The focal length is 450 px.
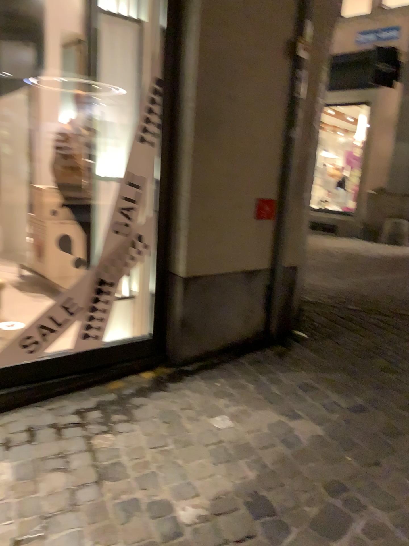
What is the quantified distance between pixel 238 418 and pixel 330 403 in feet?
1.50

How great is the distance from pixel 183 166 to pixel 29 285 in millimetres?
2416

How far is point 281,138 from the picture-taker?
2.70 meters

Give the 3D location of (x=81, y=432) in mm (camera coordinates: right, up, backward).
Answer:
(-523, -706, -1928)

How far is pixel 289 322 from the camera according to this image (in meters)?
3.07

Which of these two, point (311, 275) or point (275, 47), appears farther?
point (311, 275)

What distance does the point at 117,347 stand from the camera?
2471mm

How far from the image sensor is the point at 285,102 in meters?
2.66

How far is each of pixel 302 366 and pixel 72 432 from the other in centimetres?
126

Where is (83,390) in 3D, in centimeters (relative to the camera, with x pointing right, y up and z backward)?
(-60, -62, -227)

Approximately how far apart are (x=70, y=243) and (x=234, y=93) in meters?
2.40

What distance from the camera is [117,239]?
2350 millimetres

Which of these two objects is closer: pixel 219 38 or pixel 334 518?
pixel 334 518

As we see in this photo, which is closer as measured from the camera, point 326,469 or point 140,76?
point 326,469

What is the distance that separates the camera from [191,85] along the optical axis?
2246 mm

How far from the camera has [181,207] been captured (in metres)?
2.38

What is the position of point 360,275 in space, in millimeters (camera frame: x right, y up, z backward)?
(1518, -79, -4398)

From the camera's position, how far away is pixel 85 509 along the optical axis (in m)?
1.54

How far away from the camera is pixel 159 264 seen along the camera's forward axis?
2494mm

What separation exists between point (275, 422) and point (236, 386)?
351 mm

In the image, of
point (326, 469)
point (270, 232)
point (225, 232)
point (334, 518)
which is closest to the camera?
point (334, 518)

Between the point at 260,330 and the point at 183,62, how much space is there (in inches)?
64.5

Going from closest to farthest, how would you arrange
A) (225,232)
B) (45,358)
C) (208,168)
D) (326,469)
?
(326,469) < (45,358) < (208,168) < (225,232)
